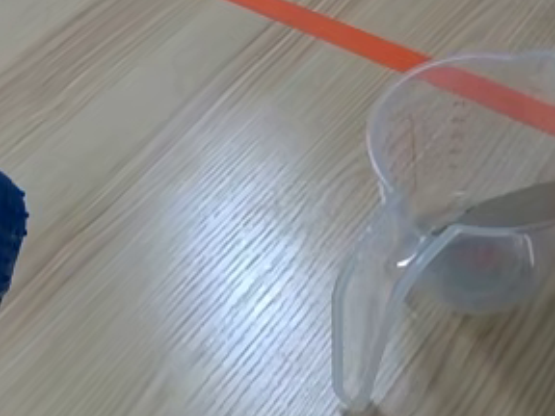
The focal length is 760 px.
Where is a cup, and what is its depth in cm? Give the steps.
Position in the image: (475, 128)
Endpoints: (339, 396), (539, 52)
Apparent span = √((539 - 339)² + (396 - 52)²) = 398 px
Real span ≈ 16.7 cm
Depth = focal length × real span / apparent span = 760 × 16.7 / 398 = 31.9 cm
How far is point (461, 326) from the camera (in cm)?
33.7
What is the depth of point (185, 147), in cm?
43.0
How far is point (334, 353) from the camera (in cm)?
32.4
